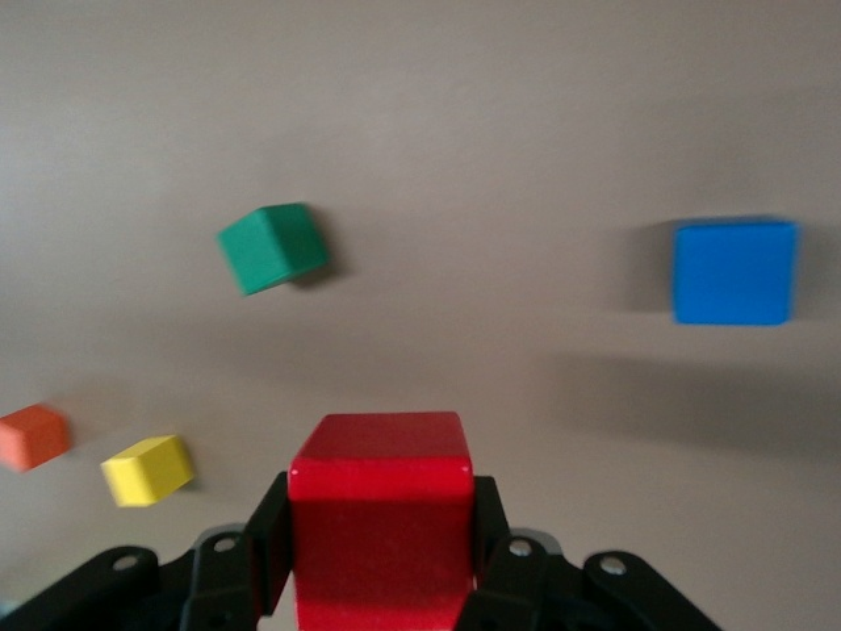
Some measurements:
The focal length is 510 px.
Input: In a mirrored, selfie-style preview of this shot, which way from the orange cube at column 34, row 437 is the blue cube at column 735, row 271: right or left?
Output: Left.
Input: Rotate the picture 270 degrees clockwise. Does the orange cube at column 34, row 437 end up below or above the blue cube at column 735, row 271?
Output: Below.
Input: Compared with the red block at column 381, row 513, does the green cube at column 272, row 247 have more room between it and the photo's top edge?
Output: No.
Input: If the two vertical halves of the frame changed places, would the green cube at column 272, row 247 be found to the right of the centre line?
Output: Yes.
Input: Suppose a robot must pull the yellow cube at column 149, row 469, not push it, so it lines up with the image centre. Which side of the yellow cube at column 149, row 469 should the gripper hold, left or right?
Output: Right.
Input: Suppose a sound pulse were emitted from the camera. Which would it hit later, the orange cube at column 34, row 437 or the green cube at column 272, row 247?
Output: The orange cube.
